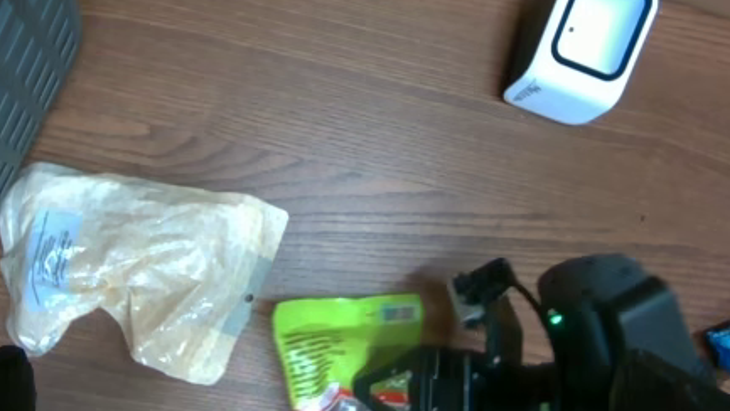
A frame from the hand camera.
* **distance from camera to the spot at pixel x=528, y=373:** 36.9 cm.
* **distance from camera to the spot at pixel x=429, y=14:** 52.7 cm.
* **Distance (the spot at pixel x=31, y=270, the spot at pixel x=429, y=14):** 41.2 cm.
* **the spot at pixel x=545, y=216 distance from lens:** 53.8 cm.
